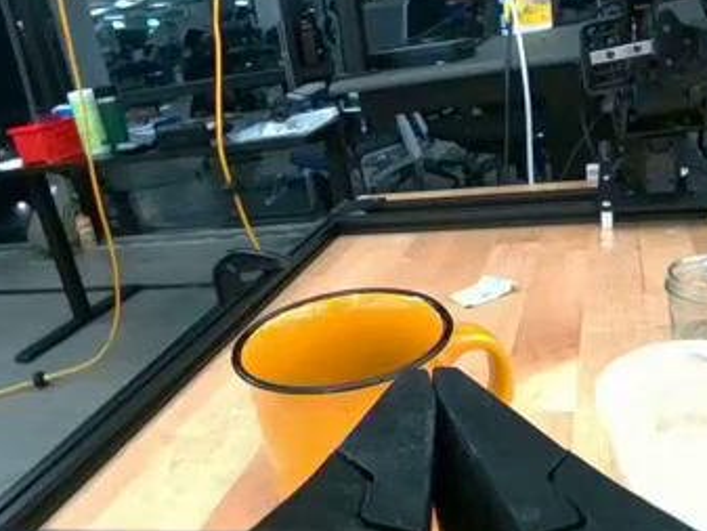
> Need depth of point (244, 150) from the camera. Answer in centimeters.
207.0 cm from the camera.
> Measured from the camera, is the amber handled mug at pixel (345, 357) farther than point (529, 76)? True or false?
False
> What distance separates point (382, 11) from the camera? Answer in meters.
That's 1.218 m.
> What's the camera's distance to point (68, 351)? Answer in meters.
I'd say 2.778 m.
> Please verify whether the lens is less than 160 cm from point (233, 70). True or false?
False
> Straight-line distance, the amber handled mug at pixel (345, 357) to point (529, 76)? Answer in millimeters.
Approximately 776 mm.
